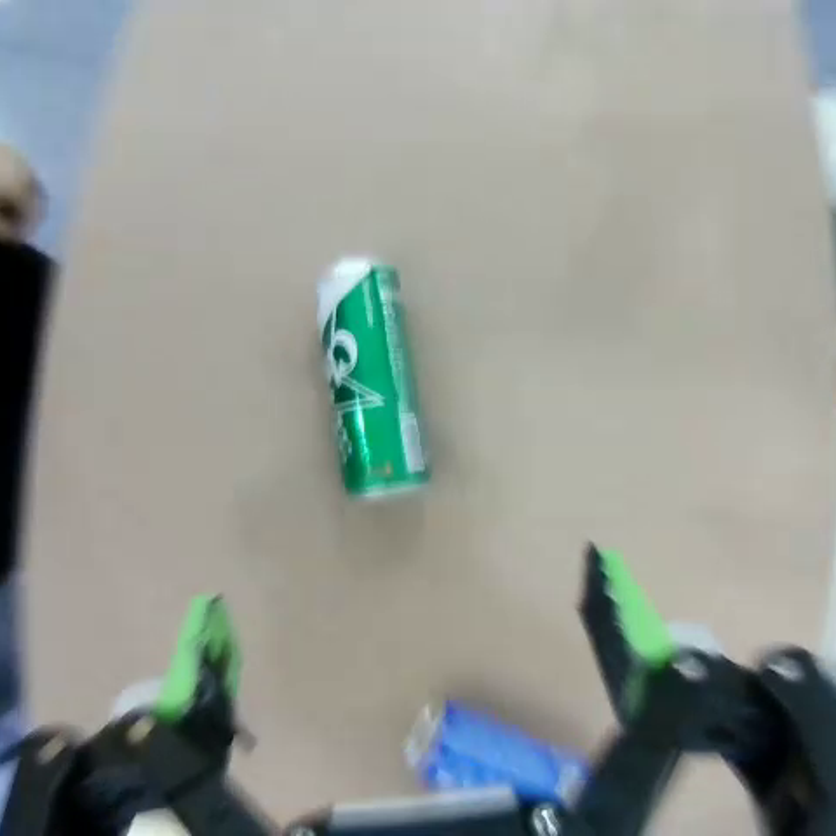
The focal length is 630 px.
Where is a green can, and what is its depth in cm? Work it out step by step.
Pixel: (373, 377)
Edges: (352, 258), (390, 496)
Apparent size = √((390 - 352)² + (496 - 258)²) = 241 px
True size ≈ 13.6 cm
Distance = focal length × true size / apparent size = 630 × 13.6 / 241 = 35.6 cm
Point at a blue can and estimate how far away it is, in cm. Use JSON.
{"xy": [486, 758], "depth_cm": 33.5}
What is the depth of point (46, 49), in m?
1.351
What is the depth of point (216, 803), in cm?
8.3
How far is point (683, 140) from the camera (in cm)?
40.5
